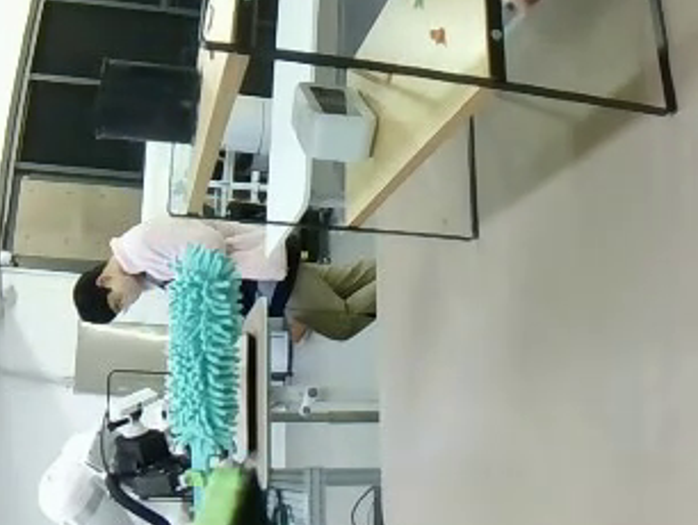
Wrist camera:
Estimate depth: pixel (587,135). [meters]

0.726m

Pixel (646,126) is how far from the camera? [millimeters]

625mm

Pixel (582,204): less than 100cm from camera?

yes

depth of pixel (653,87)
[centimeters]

60.7cm

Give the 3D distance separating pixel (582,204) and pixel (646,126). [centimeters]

12.4cm

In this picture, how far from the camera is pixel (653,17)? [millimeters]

602mm

